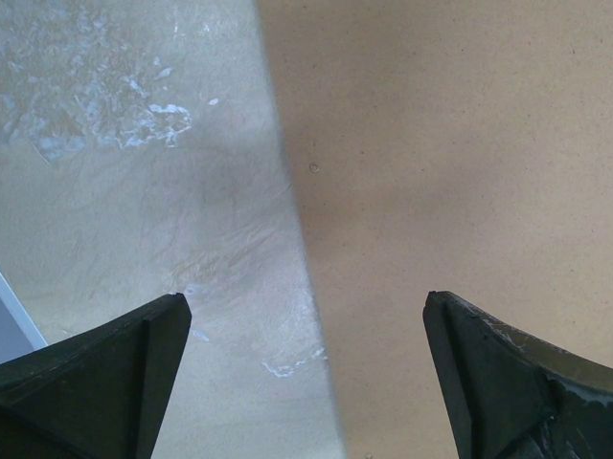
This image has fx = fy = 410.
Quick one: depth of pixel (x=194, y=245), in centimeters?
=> About 21.3 centimeters.
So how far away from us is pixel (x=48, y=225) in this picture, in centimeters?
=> About 21.0 centimeters.
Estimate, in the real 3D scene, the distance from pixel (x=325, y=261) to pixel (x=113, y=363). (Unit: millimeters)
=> About 129 millimeters.
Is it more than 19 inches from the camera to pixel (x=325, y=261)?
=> Nope.
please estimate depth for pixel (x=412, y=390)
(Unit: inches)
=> About 9.3 inches.
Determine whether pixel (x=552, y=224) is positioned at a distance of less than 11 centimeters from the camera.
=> Nope.
